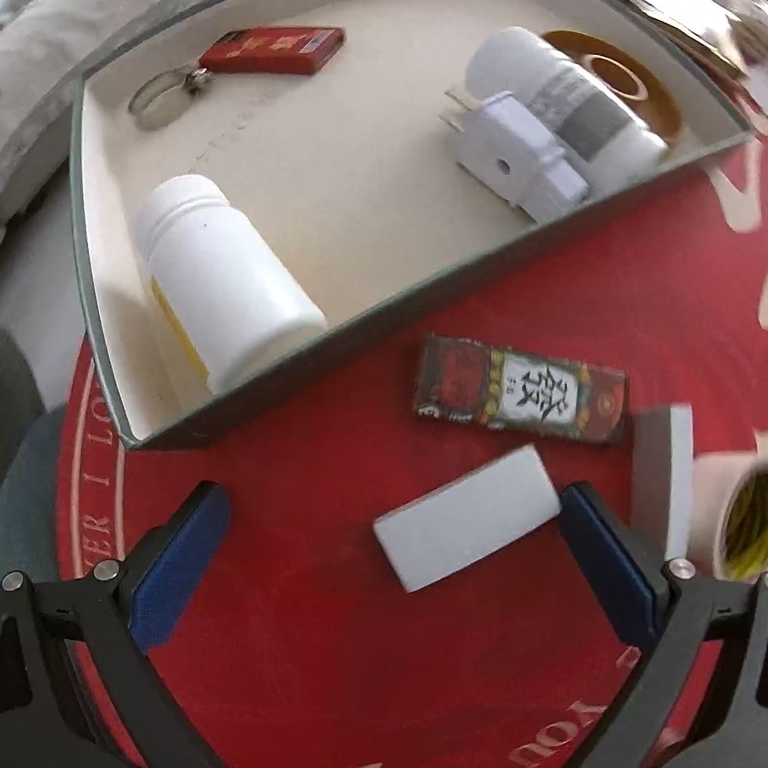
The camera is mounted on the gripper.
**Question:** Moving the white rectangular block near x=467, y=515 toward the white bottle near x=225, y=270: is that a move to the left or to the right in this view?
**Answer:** left

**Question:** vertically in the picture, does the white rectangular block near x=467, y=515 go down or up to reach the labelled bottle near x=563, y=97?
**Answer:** up

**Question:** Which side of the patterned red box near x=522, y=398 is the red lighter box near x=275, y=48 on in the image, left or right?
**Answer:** left

